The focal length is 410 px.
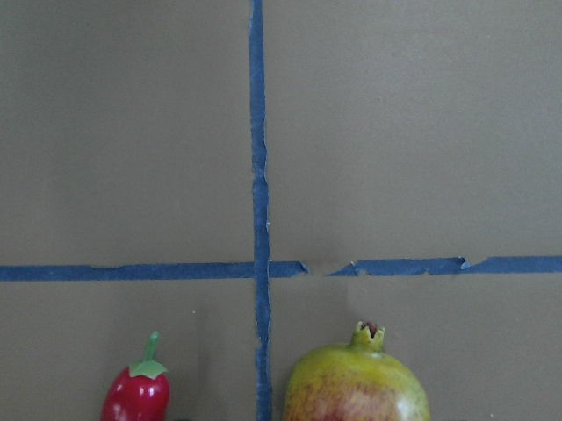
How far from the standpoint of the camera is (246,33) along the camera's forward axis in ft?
0.894

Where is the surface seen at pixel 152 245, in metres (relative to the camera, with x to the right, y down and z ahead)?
(-0.083, 0.023, 0.258)

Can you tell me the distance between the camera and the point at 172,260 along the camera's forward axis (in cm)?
25.6

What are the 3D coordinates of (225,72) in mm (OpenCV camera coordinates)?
(-38, -91, 270)

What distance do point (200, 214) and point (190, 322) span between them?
6.7 cm

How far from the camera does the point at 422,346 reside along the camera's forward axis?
9.57 inches

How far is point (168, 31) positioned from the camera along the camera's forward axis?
27.5 centimetres

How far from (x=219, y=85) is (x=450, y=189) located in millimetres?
163

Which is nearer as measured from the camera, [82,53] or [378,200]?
[378,200]

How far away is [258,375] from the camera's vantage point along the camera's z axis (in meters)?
0.245

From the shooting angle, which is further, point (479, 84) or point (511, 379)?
point (479, 84)

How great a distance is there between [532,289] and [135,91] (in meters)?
0.281

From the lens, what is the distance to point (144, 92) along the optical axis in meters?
0.271

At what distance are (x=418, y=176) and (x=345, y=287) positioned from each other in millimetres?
83

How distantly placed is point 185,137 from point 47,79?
0.105 m

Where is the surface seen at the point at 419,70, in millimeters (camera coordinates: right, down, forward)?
(89, -90, 263)

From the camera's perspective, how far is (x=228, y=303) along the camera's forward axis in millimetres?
251

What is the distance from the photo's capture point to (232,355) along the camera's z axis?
247 mm

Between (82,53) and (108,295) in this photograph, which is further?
(82,53)

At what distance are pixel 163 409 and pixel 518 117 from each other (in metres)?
0.275

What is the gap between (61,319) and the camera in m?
0.256
